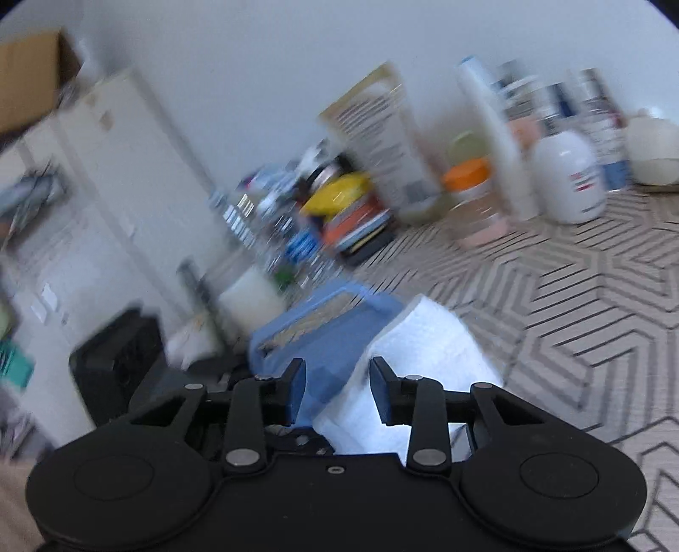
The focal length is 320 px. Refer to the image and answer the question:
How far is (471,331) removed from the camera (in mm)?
233

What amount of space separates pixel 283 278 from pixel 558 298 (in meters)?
0.407

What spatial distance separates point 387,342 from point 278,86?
693 millimetres

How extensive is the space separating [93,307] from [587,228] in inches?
48.20

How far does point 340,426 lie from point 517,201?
29.2 centimetres

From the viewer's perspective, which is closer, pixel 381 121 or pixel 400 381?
pixel 400 381

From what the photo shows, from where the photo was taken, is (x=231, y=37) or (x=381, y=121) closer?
(x=381, y=121)

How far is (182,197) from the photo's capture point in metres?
1.033

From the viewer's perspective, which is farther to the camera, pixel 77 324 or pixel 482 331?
pixel 77 324

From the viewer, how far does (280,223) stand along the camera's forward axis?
45.7cm

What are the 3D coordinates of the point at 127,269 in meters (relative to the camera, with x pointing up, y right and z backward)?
(0.090, -0.726, -0.916)

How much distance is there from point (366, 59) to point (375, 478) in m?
0.593

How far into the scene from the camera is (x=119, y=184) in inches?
34.61

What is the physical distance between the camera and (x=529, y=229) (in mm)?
286

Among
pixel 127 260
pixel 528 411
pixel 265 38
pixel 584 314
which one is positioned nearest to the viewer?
pixel 528 411

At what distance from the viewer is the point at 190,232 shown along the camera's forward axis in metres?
1.052

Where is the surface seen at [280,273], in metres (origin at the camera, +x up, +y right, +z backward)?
(0.036, -0.095, -0.510)

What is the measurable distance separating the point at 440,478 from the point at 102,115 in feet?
4.556

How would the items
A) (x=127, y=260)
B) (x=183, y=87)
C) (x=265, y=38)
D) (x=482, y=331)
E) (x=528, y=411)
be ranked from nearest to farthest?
(x=528, y=411)
(x=482, y=331)
(x=265, y=38)
(x=183, y=87)
(x=127, y=260)

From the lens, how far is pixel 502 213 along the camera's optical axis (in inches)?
11.79

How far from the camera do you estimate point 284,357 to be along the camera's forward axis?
0.224m

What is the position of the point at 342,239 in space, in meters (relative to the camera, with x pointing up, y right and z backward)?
(0.086, 0.006, -0.482)

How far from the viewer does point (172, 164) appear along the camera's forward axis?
100.7cm
